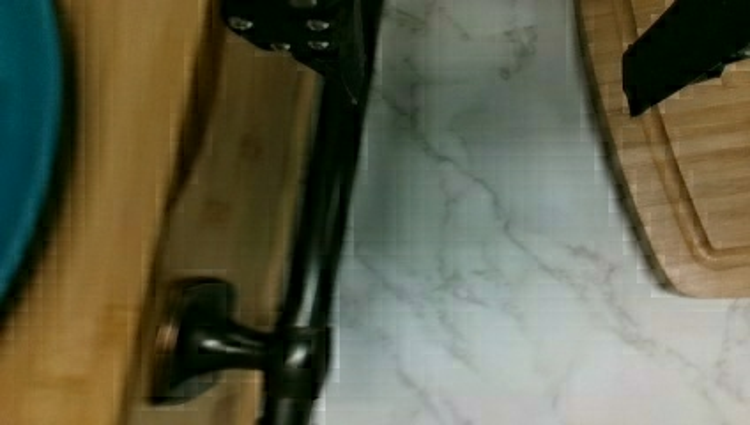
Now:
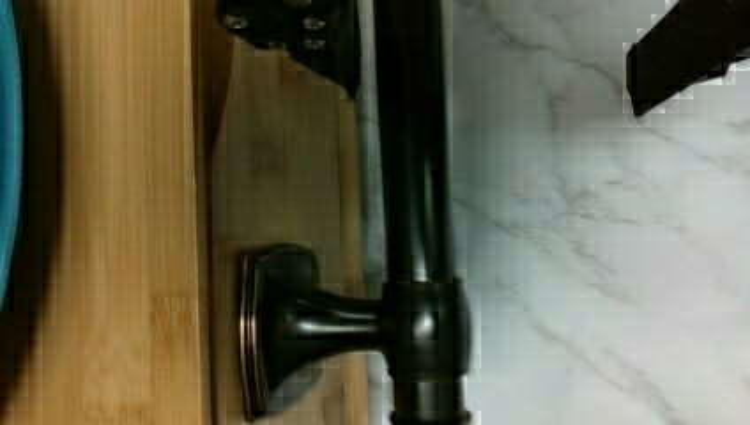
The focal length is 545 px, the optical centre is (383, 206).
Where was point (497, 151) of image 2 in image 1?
[400, 229]
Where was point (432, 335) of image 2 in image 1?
[300, 365]
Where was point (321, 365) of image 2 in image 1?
[221, 375]
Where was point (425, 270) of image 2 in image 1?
[307, 318]
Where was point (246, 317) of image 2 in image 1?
[172, 329]
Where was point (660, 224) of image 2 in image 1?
[505, 311]
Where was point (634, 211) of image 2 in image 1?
[488, 298]
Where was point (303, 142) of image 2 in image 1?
[244, 199]
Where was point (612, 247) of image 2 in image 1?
[468, 321]
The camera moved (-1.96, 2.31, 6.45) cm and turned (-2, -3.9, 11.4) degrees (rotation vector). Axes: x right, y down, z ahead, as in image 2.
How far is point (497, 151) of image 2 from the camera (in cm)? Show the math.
Match in image 1: (400, 229)
Lens distortion: small
With the camera's turn undone = (400, 229) rotated by (2, 3.9, -11.4) degrees = (439, 203)
Shift in x = 439 - 497 = -58 px
Pixels from centre = 439 - 383 = 56 px
Depth = (focal length · move right - pixels from centre · move ahead) / shift = (545 · (-1.96) - 56 · 6.45) / (-58) = (-1068.2 - 361.2) / (-58) = -1429.4 / (-58) = 24.6 cm
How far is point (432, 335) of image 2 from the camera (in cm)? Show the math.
Match in image 1: (300, 365)
Lens distortion: small
With the camera's turn undone = (300, 365) rotated by (2, 3.9, -11.4) degrees = (369, 353)
Shift in x = 369 - 432 = -63 px
Pixels from centre = 369 - 383 = -14 px
Depth = (focal length · move right - pixels from centre · move ahead) / shift = (545 · (-1.96) - (-14) · 6.45) / (-63) = (-1068.2 - (-90.3)) / (-63) = -977.9 / (-63) = 15.5 cm
